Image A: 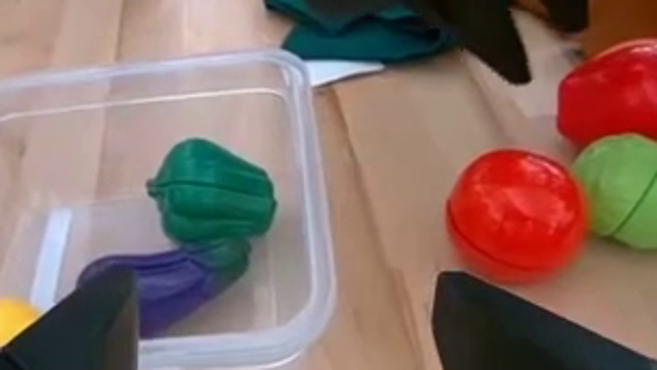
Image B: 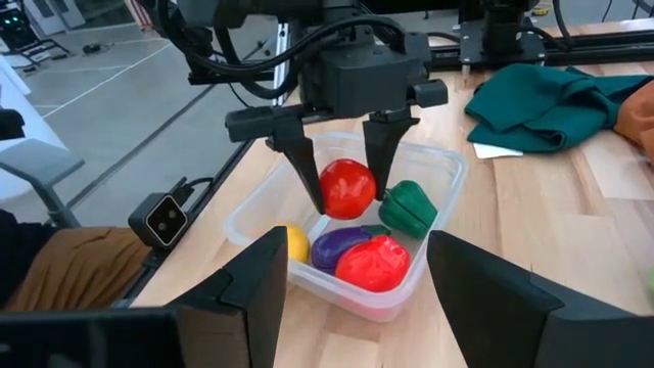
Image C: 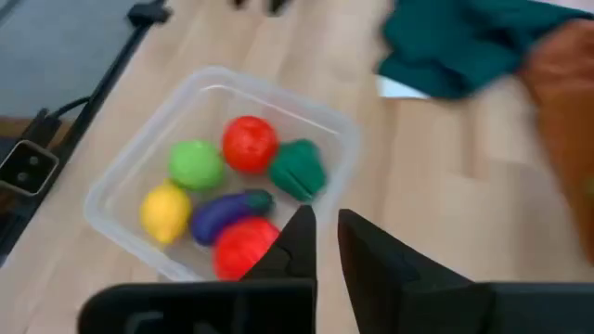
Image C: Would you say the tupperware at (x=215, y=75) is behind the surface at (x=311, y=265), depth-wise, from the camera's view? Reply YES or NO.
YES

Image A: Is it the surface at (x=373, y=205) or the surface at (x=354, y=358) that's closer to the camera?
the surface at (x=354, y=358)

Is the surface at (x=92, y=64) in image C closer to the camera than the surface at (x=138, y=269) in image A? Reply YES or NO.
NO

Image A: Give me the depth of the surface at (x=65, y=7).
approximately 52.0 centimeters

